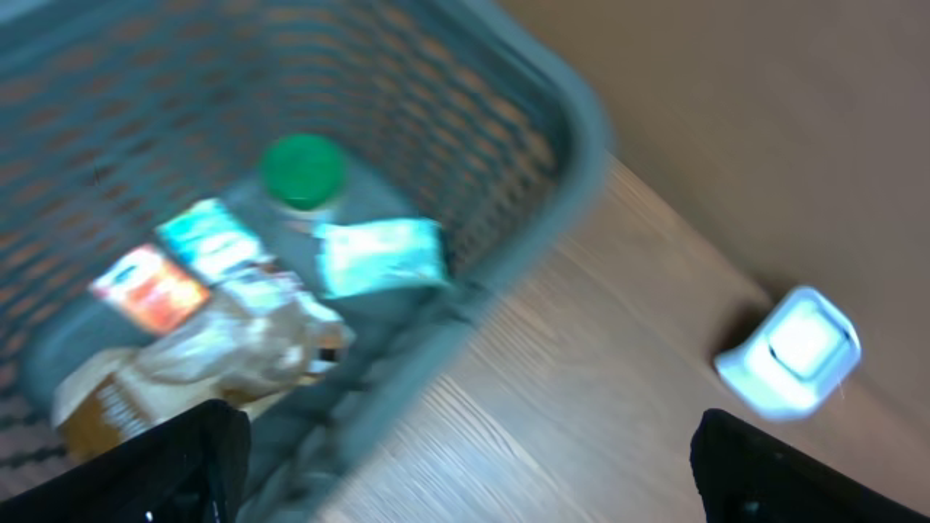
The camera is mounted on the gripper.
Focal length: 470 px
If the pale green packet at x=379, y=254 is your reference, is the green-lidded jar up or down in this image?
up
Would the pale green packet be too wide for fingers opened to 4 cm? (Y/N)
Y
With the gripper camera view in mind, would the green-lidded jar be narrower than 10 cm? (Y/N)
Y
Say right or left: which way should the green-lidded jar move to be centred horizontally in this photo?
right
